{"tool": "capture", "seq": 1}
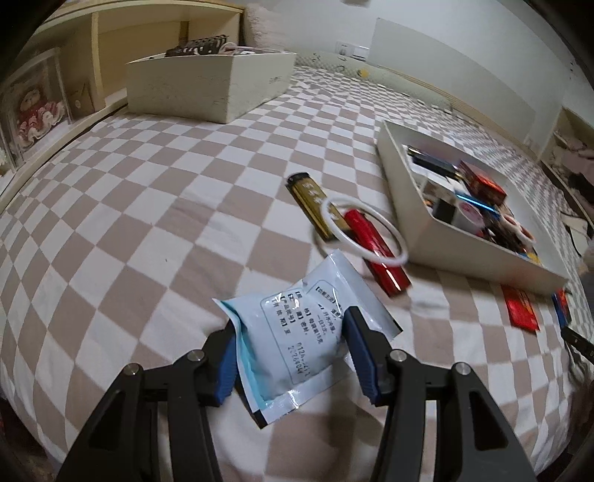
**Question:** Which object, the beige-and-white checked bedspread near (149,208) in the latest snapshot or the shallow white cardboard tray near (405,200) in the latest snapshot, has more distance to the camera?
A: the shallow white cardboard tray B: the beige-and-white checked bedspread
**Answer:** A: the shallow white cardboard tray

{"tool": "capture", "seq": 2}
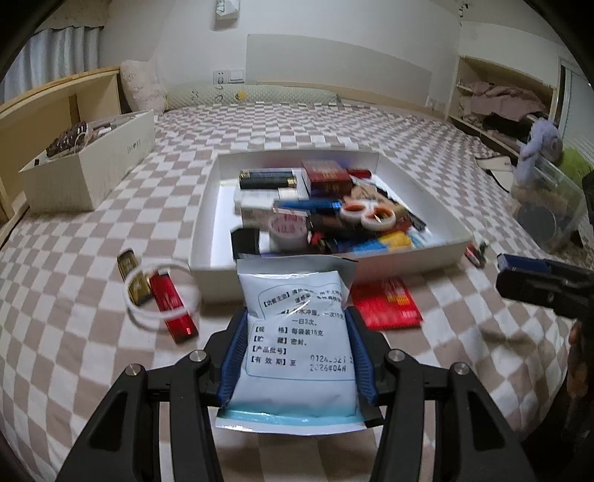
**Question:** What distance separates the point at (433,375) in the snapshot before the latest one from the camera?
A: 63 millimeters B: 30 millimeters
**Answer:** A: 63 millimeters

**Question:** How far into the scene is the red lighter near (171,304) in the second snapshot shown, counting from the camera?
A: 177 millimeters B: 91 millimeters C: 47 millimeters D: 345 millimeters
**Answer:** A: 177 millimeters

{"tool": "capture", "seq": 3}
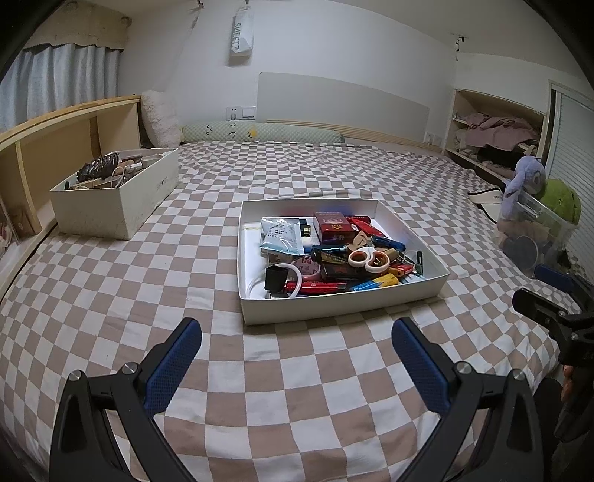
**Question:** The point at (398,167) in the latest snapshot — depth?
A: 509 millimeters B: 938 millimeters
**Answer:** B: 938 millimeters

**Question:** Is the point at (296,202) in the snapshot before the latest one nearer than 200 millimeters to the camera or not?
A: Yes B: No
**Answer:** B: No

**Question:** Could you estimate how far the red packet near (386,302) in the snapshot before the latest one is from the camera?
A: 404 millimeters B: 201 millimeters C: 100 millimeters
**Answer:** B: 201 millimeters

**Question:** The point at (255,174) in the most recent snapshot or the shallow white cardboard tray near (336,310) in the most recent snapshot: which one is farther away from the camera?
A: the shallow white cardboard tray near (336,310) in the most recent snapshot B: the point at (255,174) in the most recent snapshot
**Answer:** B: the point at (255,174) in the most recent snapshot

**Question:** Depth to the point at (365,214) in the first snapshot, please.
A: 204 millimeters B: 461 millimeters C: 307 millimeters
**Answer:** A: 204 millimeters

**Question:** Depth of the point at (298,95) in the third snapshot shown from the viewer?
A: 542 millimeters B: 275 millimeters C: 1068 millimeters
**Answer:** C: 1068 millimeters

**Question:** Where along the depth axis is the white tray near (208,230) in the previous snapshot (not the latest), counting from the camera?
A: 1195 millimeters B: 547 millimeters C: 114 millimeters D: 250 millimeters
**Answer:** D: 250 millimeters

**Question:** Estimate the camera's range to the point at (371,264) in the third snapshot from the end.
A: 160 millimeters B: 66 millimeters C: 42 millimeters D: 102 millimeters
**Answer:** A: 160 millimeters

